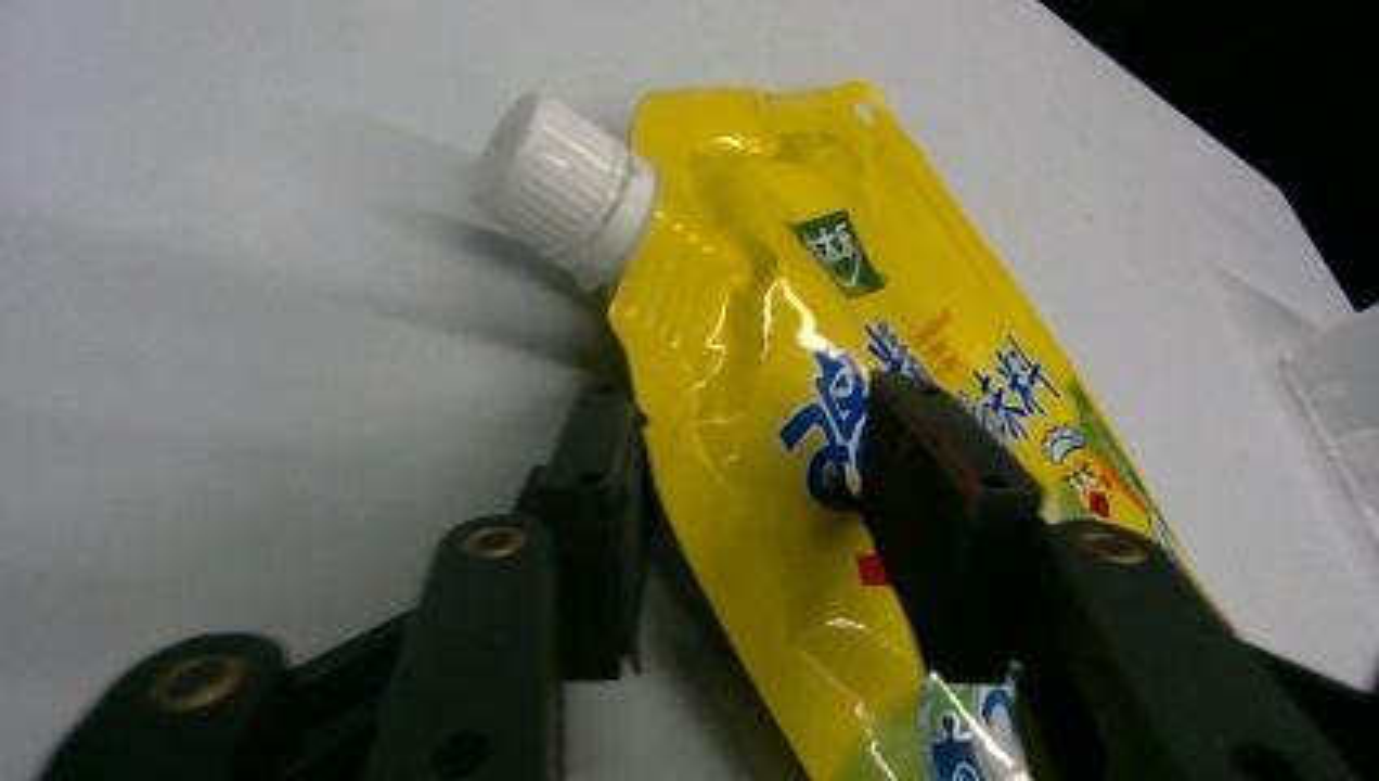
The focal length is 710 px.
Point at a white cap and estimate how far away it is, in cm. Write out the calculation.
Position in the image: (561, 183)
Endpoints: (495, 133), (640, 244)
Span in the image = √((640 − 495)² + (244 − 133)²) = 183 px
True span ≈ 2.3 cm
Distance = focal length × true span / span in the image = 710 × 2.3 / 183 = 8.9 cm
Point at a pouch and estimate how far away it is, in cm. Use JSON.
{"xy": [782, 327], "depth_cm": 10.1}
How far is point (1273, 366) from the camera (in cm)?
35.7
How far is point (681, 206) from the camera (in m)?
0.107
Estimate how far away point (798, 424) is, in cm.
9.8
